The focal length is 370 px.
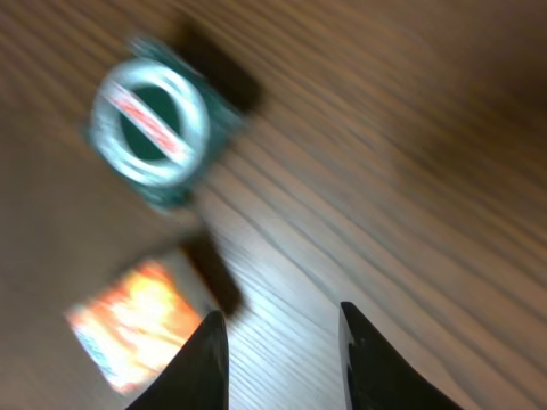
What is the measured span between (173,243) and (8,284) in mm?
140

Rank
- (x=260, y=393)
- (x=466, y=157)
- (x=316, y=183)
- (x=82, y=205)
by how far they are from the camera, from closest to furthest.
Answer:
(x=466, y=157)
(x=316, y=183)
(x=260, y=393)
(x=82, y=205)

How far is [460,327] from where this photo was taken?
167mm

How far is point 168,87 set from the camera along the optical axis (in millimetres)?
171

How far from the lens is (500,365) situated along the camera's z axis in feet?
0.538

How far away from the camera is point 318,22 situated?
172 millimetres

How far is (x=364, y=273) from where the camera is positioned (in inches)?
7.02

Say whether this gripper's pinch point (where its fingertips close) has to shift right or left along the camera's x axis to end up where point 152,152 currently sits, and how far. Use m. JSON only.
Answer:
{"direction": "left", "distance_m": 0.058}

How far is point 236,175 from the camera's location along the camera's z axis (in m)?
0.193

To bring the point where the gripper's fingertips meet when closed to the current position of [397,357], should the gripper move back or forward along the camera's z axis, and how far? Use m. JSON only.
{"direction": "back", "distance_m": 0.027}

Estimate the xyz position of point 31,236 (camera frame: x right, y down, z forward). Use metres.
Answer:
(-0.161, 0.021, 0.243)

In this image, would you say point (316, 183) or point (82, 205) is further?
point (82, 205)

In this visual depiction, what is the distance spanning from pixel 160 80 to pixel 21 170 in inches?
5.35

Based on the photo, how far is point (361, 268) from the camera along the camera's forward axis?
0.585 feet

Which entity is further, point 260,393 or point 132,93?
point 260,393

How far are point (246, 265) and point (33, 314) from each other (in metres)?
0.165

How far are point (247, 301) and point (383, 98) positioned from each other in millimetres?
123

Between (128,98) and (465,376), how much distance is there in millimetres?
205

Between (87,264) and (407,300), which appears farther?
(87,264)

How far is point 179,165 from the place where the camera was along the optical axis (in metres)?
0.173

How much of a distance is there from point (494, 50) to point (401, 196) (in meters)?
0.070

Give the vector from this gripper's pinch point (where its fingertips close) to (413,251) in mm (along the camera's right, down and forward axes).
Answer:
(65, -13, 75)

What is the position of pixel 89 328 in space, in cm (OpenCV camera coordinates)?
(-9.7, 6.5, 19.3)

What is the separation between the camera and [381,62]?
165 millimetres

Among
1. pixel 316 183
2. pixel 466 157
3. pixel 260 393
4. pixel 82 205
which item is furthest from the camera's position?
pixel 82 205

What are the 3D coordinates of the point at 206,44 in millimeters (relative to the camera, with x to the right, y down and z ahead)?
(-34, -83, 190)

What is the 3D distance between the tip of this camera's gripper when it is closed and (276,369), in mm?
117
